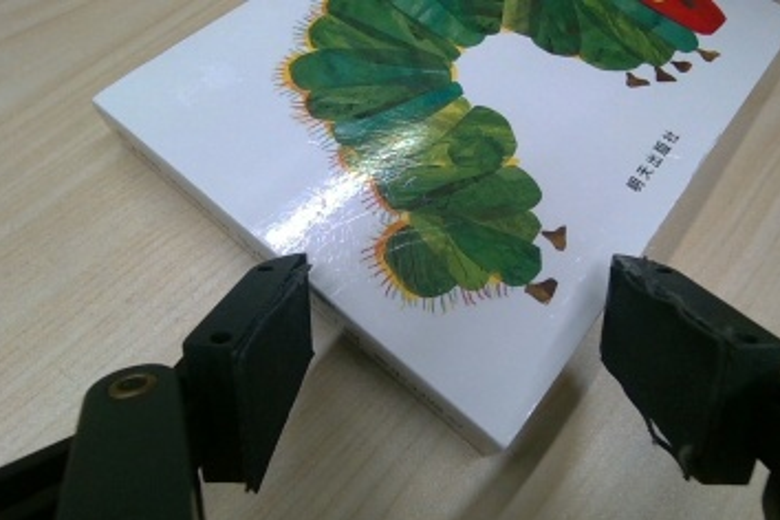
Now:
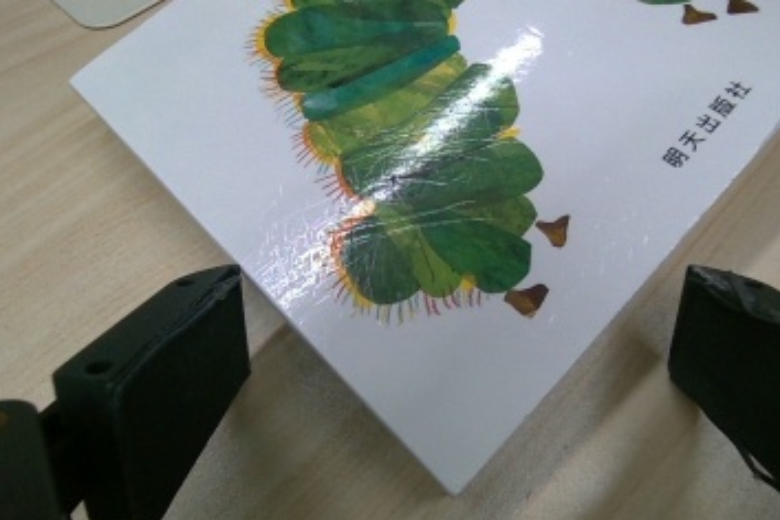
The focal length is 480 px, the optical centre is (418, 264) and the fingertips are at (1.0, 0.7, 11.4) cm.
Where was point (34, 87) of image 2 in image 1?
[43, 51]
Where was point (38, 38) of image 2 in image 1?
[40, 5]
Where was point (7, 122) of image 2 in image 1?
[22, 83]
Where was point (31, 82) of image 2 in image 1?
[40, 47]
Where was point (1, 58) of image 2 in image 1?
[5, 23]
